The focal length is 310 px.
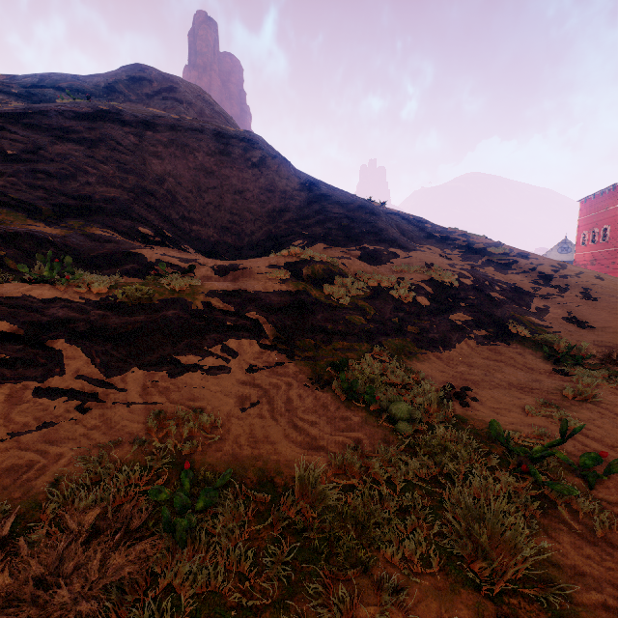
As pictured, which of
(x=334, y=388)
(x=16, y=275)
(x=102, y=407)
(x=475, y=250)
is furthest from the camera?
(x=475, y=250)

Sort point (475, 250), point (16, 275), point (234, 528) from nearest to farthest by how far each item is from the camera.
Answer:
point (234, 528) → point (16, 275) → point (475, 250)

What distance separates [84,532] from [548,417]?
18.6 feet

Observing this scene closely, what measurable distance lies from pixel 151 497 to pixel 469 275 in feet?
39.9

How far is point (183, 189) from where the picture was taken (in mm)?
12766

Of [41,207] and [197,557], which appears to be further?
[41,207]

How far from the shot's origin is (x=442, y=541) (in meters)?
2.41

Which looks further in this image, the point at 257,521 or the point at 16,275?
the point at 16,275

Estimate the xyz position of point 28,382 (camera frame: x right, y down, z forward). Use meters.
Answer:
(-3.29, 0.87, 3.62)

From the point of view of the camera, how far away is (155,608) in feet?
5.93

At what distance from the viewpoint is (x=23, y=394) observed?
352 centimetres

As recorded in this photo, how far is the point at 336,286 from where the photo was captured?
335 inches

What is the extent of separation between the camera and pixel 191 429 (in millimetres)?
3486

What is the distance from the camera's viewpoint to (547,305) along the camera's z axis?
444 inches

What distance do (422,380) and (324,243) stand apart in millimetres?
9179

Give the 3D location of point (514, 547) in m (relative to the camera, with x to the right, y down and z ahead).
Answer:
(1.52, 1.76, 2.29)

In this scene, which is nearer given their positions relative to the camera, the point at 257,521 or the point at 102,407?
the point at 257,521

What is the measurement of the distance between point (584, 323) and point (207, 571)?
41.0ft

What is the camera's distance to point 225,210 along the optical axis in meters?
13.8

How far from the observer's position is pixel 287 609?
1900mm

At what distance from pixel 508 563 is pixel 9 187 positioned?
12572 millimetres

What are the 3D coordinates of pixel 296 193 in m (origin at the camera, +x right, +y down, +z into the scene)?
(-0.64, -6.14, 16.44)

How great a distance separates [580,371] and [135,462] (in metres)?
8.30
